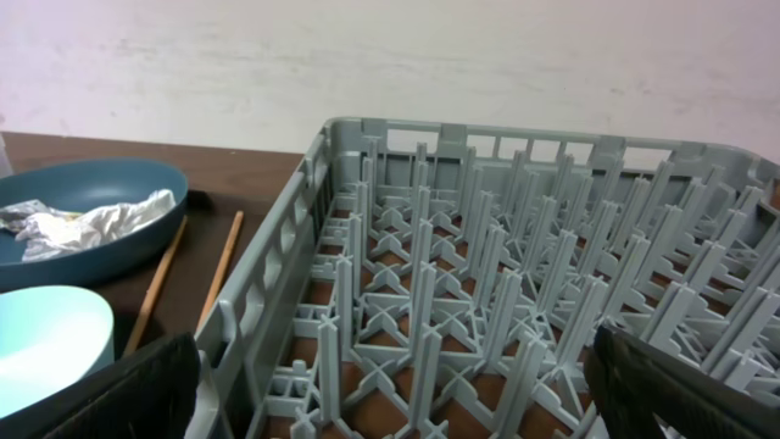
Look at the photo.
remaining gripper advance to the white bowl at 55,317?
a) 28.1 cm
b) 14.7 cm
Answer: b
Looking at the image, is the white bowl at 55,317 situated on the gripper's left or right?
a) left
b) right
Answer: a
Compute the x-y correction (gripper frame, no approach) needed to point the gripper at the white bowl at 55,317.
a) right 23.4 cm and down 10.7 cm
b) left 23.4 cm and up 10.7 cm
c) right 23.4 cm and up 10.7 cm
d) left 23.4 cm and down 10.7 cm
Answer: d
